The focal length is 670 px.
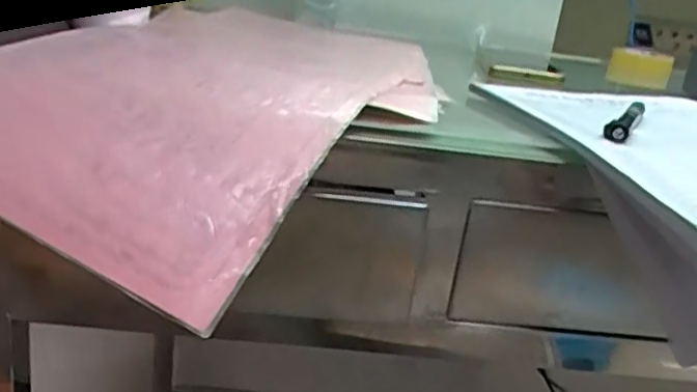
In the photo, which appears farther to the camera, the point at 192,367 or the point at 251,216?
the point at 192,367

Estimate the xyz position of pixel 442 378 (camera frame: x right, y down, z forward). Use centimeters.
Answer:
(16.3, 31.7, 115.8)

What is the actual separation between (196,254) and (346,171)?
11.1cm

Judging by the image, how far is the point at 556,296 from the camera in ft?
1.452

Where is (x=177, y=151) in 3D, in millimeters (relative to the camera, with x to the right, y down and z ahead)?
(-92, -24, 360)

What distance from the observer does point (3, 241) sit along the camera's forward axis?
344 mm

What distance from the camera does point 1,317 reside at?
1.401 feet

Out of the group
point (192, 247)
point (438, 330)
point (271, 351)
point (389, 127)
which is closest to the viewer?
point (192, 247)

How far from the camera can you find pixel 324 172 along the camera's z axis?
385 millimetres

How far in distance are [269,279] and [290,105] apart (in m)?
0.128

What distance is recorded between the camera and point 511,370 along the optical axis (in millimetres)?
1190

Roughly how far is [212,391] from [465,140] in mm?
842

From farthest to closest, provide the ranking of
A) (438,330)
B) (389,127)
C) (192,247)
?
(438,330) → (389,127) → (192,247)

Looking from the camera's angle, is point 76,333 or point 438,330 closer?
point 438,330

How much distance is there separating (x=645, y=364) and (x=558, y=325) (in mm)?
900

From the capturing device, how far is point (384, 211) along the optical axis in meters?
0.408

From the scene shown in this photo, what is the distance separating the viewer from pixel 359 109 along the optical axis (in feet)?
1.356

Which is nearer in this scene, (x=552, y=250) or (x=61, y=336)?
(x=552, y=250)

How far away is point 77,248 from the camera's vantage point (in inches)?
12.53

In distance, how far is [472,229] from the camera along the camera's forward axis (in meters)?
0.427

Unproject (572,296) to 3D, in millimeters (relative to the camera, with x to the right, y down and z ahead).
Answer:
(148, 66, 442)

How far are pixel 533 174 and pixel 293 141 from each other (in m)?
0.166

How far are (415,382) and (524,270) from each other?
76.5cm
